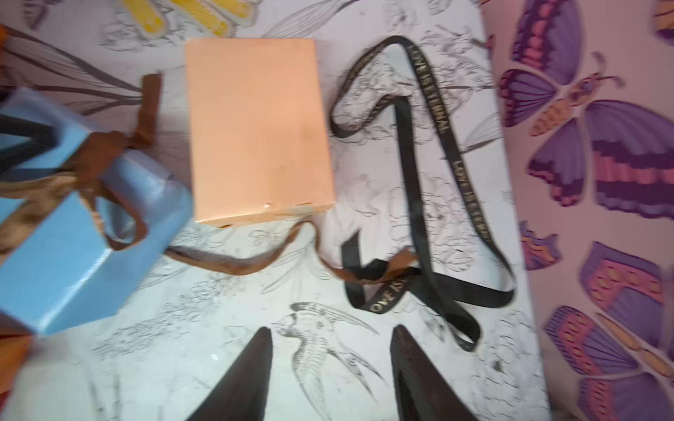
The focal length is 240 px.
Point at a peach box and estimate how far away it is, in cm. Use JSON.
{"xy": [260, 155], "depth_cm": 22.4}
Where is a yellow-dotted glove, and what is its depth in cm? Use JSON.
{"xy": [218, 16], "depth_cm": 29.4}
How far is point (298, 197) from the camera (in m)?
0.225
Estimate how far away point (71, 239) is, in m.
0.178
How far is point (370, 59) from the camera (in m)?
0.328
